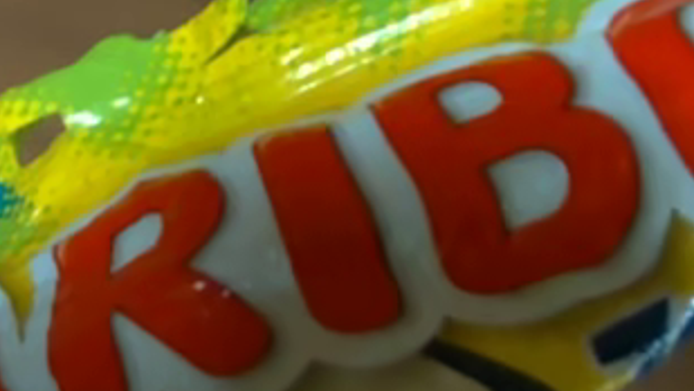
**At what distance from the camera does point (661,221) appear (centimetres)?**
Approximately 6.8 centimetres

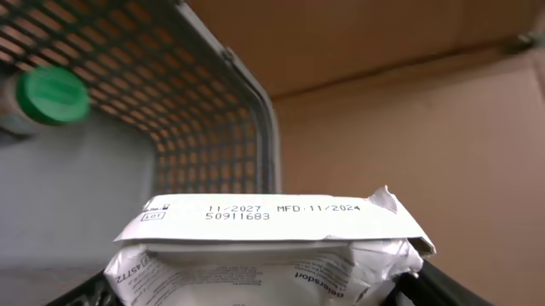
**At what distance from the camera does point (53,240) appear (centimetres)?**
Approximately 35.0 centimetres

